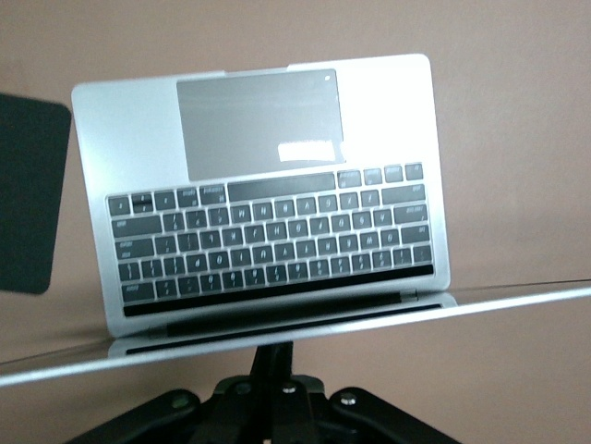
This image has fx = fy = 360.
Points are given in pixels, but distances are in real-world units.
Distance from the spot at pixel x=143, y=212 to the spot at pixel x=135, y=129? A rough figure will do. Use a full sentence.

From the spot at pixel x=135, y=129 to the spot at pixel x=143, y=212 it is 69mm.

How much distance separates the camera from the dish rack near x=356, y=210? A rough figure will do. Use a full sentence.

This image doesn't seem to have a dish rack in it.

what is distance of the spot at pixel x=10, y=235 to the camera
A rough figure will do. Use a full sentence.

The spot at pixel x=10, y=235 appears at a camera distance of 297mm.

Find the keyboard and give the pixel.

x=276, y=241

